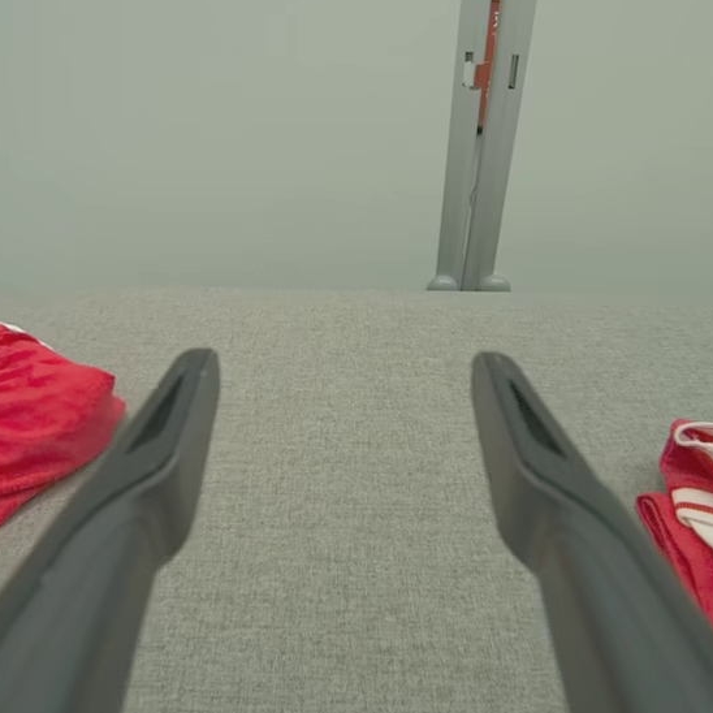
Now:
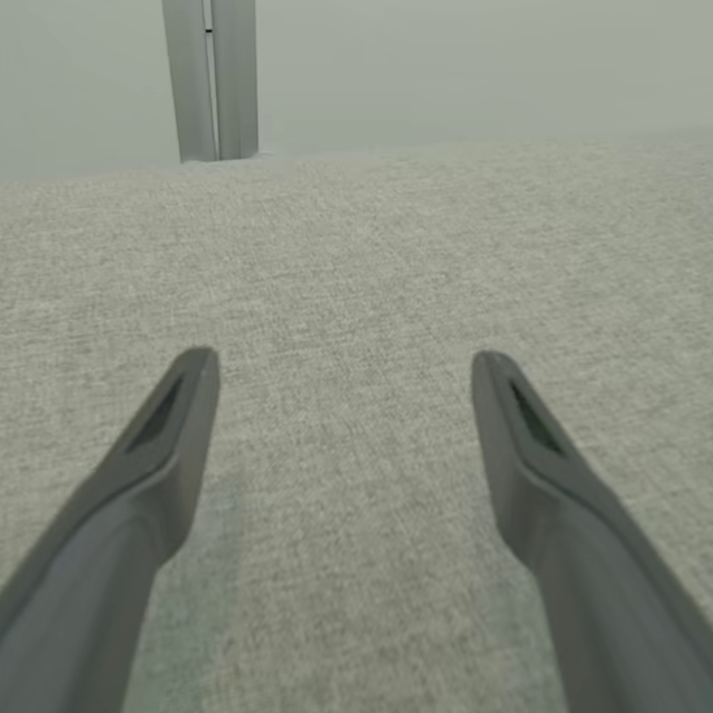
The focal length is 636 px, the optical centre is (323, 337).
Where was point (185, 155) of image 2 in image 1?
[433, 284]
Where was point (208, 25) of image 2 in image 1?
[471, 194]
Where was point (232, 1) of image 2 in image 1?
[491, 178]
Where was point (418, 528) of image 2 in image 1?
[593, 460]
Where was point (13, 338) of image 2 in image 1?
[422, 373]
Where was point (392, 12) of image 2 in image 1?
[610, 189]
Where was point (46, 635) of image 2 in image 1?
on the gripper
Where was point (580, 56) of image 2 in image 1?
out of view
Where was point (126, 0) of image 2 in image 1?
[421, 174]
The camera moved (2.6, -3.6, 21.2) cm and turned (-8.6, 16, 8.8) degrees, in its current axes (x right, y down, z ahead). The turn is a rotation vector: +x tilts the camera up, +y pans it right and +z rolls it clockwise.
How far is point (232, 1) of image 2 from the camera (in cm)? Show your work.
Match in image 1: (491, 178)
Lens distortion: small
With the camera's turn undone = (491, 178) rotated by (8.6, -16, -8.8) degrees = (280, 67)
Shift in y = 67 − 1 = 66 px
Pixels from centre = 67 − 337 = -270 px
Depth = (focal length × move down − pixels from centre × move ahead) / shift = (636 × (-3.6) − (-270) × 21.2) / 66 = (-2289.6 − (-5724)) / 66 = 3434.4 / 66 = 52.0 cm
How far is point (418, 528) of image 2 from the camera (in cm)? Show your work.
Match in image 1: (593, 460)
Lens distortion: small
With the camera's turn undone = (593, 460) rotated by (8.6, -16, -8.8) degrees = (406, 331)
Shift in y = 331 − 528 = -197 px
Pixels from centre = 331 − 337 = -6 px
Depth = (focal length × move down − pixels from centre × move ahead) / shift = (636 × (-3.6) − (-6) × 21.2) / (-197) = (-2289.6 − (-127.2)) / (-197) = -2162.4 / (-197) = 11.0 cm
